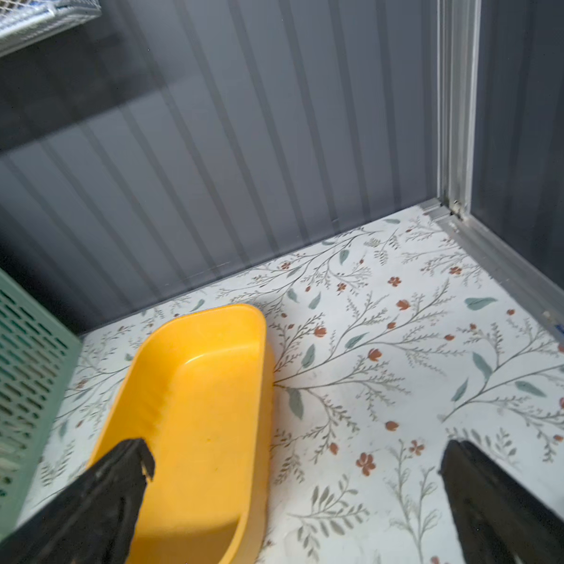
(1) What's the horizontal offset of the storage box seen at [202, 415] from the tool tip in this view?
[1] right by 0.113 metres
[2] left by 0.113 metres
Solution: 2
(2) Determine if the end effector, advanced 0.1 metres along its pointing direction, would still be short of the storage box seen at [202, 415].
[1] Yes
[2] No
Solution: 1
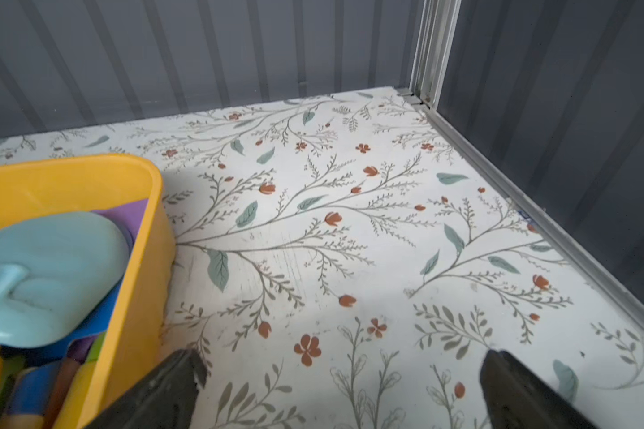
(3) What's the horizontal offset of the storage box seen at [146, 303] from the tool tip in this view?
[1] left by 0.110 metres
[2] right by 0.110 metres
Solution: 1
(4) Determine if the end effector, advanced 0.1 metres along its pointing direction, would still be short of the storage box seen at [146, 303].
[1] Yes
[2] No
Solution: 2
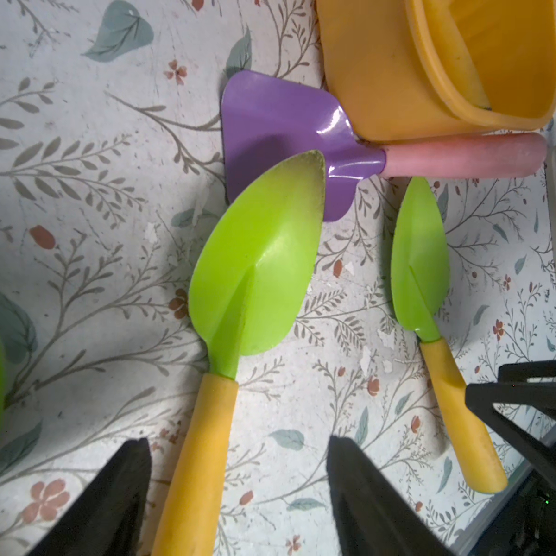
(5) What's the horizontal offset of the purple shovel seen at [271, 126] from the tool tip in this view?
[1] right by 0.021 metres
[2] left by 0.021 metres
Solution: 1
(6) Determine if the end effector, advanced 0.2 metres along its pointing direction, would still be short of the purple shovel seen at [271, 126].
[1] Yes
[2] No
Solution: 2
